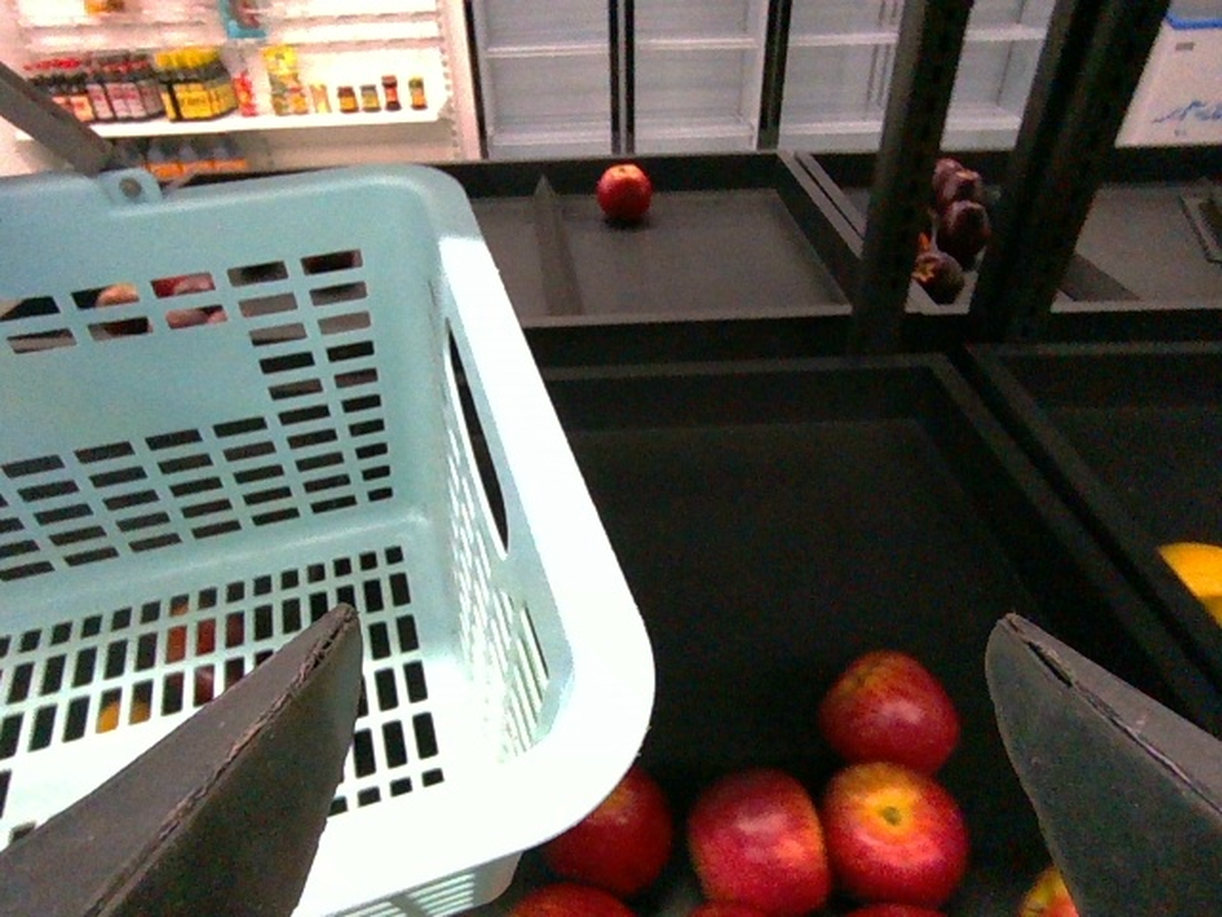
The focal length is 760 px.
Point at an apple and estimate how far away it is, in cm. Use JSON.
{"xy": [753, 822], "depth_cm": 39.7}
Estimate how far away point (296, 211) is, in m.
0.313
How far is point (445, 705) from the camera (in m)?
0.357
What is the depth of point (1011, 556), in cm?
66.3
